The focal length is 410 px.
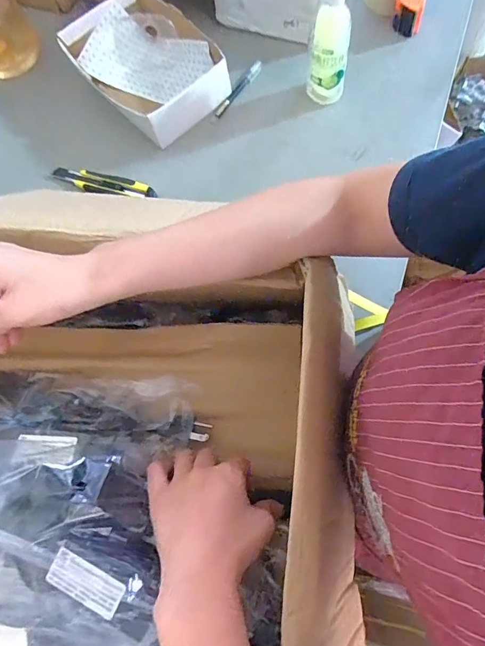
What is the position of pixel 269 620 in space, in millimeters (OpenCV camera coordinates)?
(23, 246, 341)

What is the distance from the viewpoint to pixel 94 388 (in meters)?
0.456

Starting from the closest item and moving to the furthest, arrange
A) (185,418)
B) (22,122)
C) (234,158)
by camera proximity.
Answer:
1. (185,418)
2. (234,158)
3. (22,122)

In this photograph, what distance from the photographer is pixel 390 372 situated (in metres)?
0.282

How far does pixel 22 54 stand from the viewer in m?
0.790

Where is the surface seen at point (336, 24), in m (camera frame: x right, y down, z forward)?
(0.129, -0.404, 0.554)

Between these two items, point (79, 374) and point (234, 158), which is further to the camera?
point (234, 158)

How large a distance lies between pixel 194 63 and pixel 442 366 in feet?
2.259

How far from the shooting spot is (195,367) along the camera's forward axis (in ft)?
1.516

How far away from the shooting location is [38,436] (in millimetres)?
424

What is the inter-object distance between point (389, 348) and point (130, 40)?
734 millimetres

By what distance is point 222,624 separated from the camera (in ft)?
0.893

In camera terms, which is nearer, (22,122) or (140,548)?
(140,548)

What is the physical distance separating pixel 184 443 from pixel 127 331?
0.152 m

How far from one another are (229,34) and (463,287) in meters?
0.734

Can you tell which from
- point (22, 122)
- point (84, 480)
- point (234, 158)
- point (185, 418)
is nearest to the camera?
point (84, 480)

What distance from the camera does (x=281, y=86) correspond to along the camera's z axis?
0.710 meters

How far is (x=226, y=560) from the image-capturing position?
0.303 metres

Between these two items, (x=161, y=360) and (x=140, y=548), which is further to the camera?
(x=161, y=360)

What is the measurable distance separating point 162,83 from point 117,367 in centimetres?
52.9

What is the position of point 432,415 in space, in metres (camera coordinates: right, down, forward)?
(0.111, 0.054, 0.231)

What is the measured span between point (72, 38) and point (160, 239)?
1.879ft

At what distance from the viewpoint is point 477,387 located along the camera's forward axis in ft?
0.676
